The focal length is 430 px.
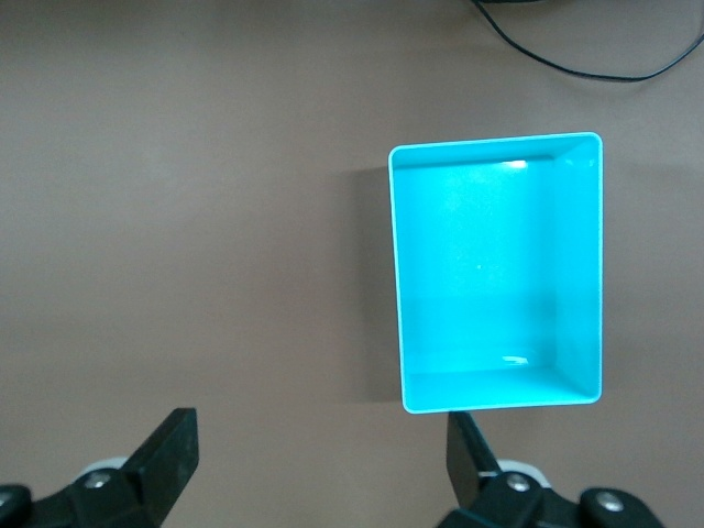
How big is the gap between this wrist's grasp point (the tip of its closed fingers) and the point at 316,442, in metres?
0.515

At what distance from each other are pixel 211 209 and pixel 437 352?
14.93 inches

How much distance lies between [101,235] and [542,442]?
709 millimetres

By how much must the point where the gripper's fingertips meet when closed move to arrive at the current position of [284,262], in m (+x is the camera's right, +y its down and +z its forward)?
(-0.088, -0.065, 0.439)

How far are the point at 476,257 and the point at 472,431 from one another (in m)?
0.487

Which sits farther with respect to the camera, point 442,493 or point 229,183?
point 442,493

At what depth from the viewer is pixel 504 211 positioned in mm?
586

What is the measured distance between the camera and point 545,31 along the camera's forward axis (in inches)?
21.91

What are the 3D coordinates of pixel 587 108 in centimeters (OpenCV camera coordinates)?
(31.3, -21.2, 56.7)

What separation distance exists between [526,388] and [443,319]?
0.456 ft

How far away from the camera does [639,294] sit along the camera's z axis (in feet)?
1.950

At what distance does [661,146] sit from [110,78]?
757 mm

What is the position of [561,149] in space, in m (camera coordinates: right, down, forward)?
(0.263, -0.148, 0.537)

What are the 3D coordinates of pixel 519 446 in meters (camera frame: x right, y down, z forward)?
(0.244, 0.267, 0.626)

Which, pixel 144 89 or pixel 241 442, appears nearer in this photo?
pixel 144 89

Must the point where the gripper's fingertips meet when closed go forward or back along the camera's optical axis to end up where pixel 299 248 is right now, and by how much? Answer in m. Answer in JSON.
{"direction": "forward", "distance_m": 0.436}

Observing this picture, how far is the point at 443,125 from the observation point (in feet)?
1.886

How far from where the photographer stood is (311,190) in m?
0.590

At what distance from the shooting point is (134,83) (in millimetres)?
579

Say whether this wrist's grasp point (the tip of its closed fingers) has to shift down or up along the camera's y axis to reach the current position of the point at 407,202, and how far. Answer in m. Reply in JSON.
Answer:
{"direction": "up", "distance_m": 0.146}

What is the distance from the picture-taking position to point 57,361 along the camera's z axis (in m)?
0.630

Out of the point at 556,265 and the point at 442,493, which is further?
the point at 442,493

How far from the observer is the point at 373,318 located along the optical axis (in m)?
0.609

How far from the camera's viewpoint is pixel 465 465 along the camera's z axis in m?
0.123

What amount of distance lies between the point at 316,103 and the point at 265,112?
0.070m
